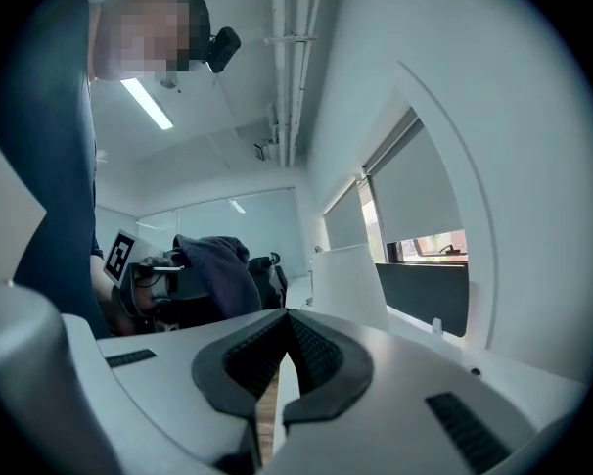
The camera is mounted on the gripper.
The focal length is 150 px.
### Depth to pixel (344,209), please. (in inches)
66.9 inches from the camera.

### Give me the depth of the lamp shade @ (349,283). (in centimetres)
Roughly 22.7 centimetres from the viewpoint.

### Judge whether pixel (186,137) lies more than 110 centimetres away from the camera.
Yep

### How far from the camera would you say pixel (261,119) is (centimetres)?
Maybe 231.2 centimetres.

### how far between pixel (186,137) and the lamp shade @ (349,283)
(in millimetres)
About 3717 millimetres apart.

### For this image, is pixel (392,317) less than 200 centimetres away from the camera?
Yep

